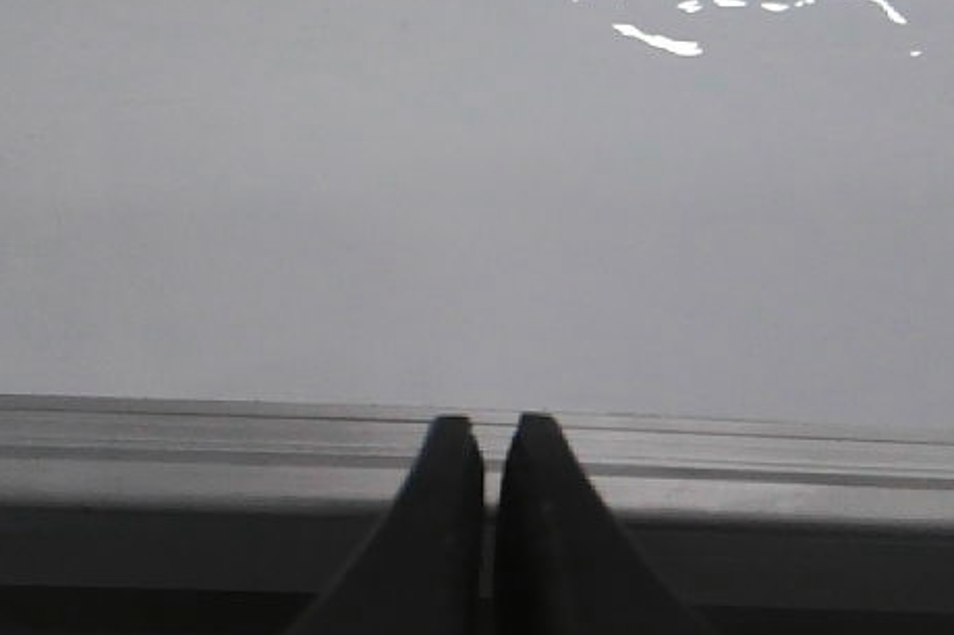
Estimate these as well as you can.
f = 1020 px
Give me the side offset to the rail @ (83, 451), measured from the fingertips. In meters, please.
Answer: 0.069 to the left
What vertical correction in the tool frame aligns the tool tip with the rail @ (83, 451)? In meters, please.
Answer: 0.030 down
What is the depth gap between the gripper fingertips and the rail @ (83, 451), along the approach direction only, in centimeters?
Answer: 5.3
